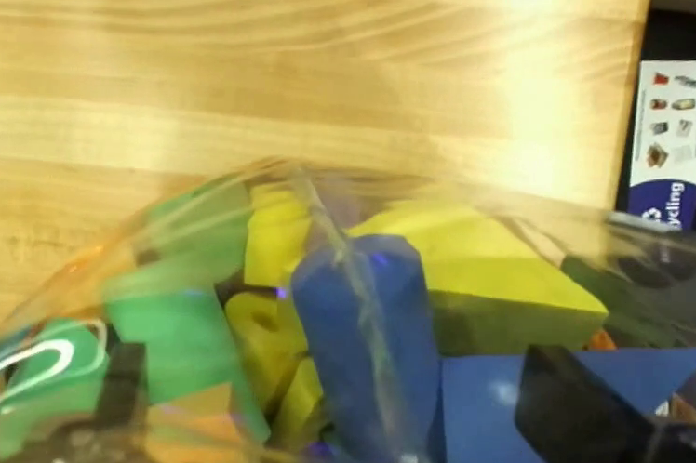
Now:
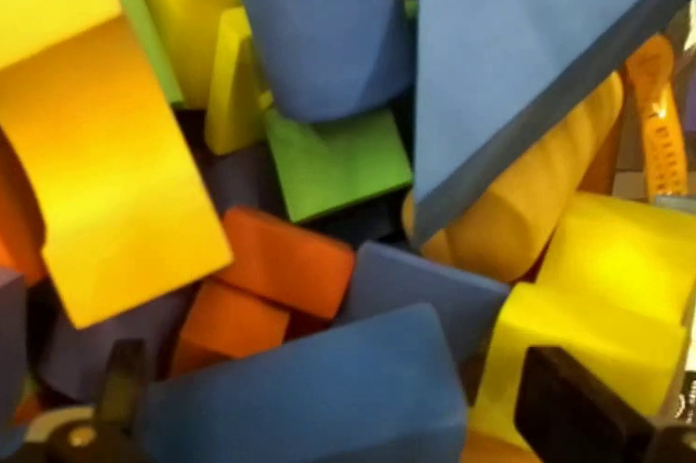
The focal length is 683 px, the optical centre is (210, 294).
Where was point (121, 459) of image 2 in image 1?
on the gripper
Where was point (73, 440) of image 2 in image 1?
on the gripper
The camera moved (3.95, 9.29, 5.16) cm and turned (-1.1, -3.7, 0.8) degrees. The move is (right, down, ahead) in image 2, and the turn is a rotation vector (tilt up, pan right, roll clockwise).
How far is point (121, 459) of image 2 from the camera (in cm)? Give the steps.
Same point in image 1: it moves with the camera, so can't triangulate
Depth ≈ 10.7 cm
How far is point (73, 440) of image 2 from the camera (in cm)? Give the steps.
Same point in image 1: it moves with the camera, so can't triangulate
Depth ≈ 11.2 cm
